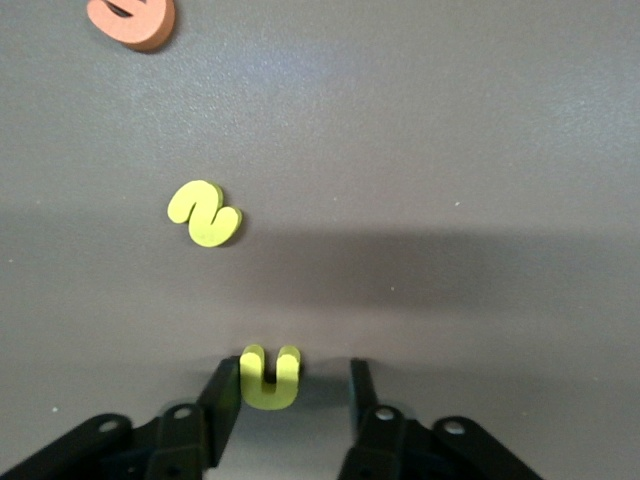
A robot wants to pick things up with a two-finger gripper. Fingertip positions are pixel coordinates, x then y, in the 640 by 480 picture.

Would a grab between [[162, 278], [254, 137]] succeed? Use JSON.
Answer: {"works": true}

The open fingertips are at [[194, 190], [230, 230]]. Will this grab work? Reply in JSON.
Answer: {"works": false, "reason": "too_narrow"}

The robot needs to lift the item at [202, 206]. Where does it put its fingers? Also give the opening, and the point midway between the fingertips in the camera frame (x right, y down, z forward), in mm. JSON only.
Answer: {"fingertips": [[173, 251], [247, 171]], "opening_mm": 43, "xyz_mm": [-43, -11, 147]}

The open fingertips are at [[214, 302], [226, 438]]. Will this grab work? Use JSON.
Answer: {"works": false, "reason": "misses"}

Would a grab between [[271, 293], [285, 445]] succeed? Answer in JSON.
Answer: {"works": true}

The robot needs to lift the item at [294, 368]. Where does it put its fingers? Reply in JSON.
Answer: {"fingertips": [[212, 357], [324, 388]]}

